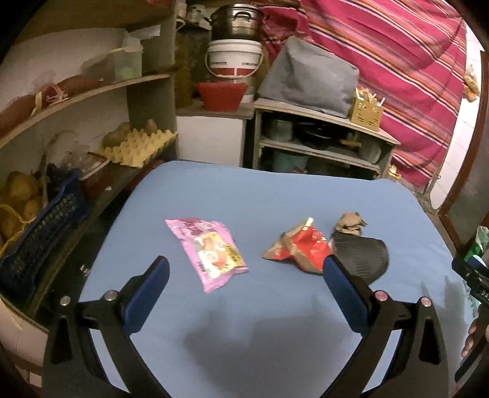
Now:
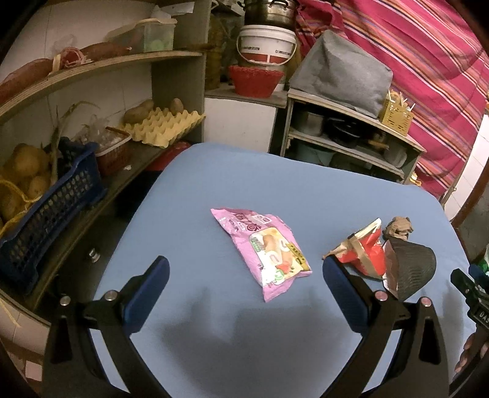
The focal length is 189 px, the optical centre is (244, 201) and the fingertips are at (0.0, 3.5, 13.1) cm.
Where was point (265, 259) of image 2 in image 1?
[204, 257]
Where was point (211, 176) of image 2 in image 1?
[170, 192]
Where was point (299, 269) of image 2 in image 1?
[233, 265]
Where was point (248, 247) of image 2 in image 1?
[192, 249]
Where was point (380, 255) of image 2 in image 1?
[325, 251]
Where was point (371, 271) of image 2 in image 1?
[309, 266]
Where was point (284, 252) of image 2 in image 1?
[220, 252]
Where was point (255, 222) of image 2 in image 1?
[200, 228]
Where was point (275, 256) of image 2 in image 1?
[212, 255]
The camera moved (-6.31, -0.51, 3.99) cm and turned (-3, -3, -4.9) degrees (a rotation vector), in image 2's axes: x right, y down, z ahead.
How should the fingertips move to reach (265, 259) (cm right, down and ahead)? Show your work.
Match in image 1: (204, 257)
Lens distortion: too large to triangulate
Depth ≈ 18.0 cm
Right of the camera ≈ 2.0 cm
Down from the camera ≈ 5.8 cm
From the fingertips = (right, down, depth) - fingertips = (2.0, 5.8, 18.0) - (0.0, 3.5, 13.1) = (2.0, 2.3, 4.9) cm
Would closing now pinch that exact spot? no
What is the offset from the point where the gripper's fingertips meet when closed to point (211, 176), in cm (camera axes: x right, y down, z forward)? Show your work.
Match in image 1: (170, 192)
Lens distortion: too large to triangulate
Depth ≈ 30.2 cm
Right of the camera ≈ -5.5 cm
Down from the camera ≈ -4.0 cm
From the fingertips = (right, down, depth) - fingertips = (-5.5, -4.0, 30.2) - (0.0, 3.5, 13.1) = (-5.5, -7.5, 17.1) cm
Would closing now pinch that exact spot? no
